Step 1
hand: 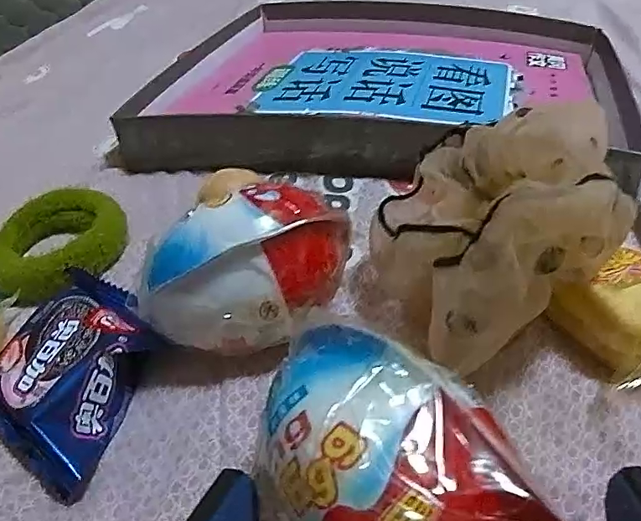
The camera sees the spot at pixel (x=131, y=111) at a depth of 12 inches.
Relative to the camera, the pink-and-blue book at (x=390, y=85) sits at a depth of 13 inches.
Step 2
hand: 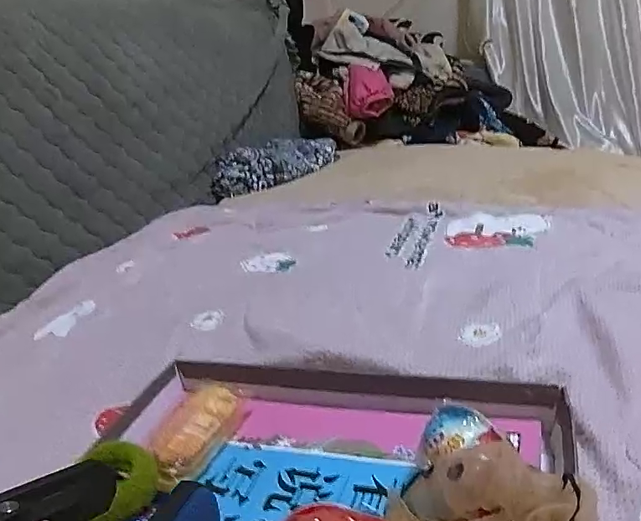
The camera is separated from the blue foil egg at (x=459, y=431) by 10 inches.
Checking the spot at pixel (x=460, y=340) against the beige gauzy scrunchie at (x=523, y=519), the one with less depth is the beige gauzy scrunchie at (x=523, y=519).
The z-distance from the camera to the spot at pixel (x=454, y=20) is 91 inches.
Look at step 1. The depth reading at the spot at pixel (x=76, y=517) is 5 inches.
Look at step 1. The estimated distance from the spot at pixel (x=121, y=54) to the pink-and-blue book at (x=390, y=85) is 12 inches.
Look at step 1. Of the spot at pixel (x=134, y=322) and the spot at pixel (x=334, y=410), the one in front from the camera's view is the spot at pixel (x=334, y=410).
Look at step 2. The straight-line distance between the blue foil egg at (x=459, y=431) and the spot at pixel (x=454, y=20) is 99 inches.
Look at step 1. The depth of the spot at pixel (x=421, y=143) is 10 inches.
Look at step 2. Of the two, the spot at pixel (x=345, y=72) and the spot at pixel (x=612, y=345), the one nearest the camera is the spot at pixel (x=612, y=345).
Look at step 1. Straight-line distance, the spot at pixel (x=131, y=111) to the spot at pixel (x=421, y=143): 8 inches.
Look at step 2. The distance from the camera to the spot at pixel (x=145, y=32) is 43 inches.
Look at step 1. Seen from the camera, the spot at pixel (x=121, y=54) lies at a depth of 19 inches.
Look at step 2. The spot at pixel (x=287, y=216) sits 33 inches from the camera.
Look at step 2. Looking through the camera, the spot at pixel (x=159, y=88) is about 44 inches away.
